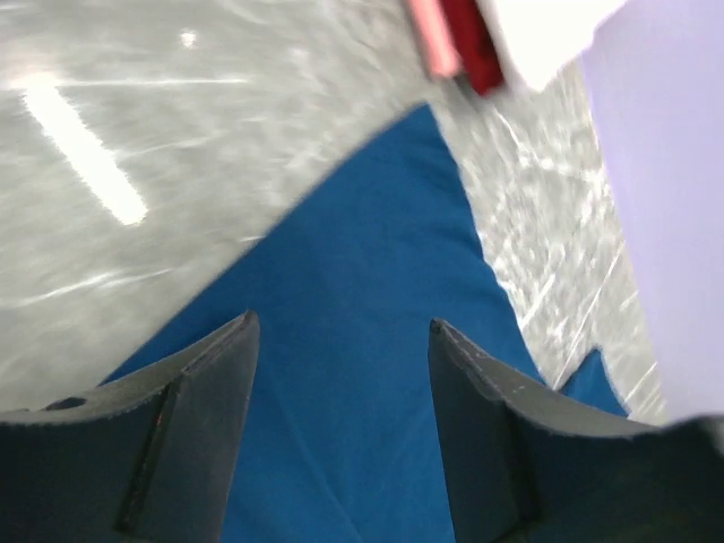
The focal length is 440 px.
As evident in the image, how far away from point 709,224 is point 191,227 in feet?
1.92

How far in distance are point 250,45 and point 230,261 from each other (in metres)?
0.14

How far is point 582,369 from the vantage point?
1.842 ft

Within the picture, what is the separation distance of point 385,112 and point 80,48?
20.4 cm

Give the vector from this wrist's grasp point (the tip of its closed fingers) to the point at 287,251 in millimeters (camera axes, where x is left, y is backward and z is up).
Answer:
(44, -154, 33)

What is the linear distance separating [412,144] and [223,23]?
0.16 meters

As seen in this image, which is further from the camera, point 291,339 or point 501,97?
point 501,97

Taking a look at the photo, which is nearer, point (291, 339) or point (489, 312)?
point (291, 339)

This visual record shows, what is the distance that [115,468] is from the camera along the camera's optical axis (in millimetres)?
64

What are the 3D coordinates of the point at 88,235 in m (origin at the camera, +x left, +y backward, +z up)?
(0.146, -0.236, 0.021)

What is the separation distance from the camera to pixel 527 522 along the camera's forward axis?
0.07m

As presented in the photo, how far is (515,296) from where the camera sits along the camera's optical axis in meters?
0.47

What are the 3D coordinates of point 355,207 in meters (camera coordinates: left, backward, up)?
(0.003, -0.332, 0.050)

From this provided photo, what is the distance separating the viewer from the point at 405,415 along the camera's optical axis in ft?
1.25

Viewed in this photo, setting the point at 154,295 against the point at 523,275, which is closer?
the point at 154,295

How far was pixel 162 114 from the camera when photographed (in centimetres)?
25.2

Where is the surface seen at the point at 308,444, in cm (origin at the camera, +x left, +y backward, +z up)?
(3.8, -32.5, -12.5)

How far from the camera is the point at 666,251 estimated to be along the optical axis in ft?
1.92

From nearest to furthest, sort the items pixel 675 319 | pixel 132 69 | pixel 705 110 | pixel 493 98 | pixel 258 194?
pixel 132 69
pixel 258 194
pixel 493 98
pixel 705 110
pixel 675 319

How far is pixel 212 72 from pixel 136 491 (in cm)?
25.8

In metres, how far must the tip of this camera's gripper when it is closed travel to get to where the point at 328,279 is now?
0.17

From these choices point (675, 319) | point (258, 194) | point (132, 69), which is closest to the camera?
point (132, 69)

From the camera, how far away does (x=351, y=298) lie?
1.103 ft

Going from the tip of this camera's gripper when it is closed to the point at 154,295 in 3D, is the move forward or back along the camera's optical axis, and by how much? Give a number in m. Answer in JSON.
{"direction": "forward", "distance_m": 0.108}

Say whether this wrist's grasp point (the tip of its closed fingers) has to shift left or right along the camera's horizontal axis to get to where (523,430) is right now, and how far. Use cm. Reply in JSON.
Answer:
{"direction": "right", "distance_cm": 3.0}

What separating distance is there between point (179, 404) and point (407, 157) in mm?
307

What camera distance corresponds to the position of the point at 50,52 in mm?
220
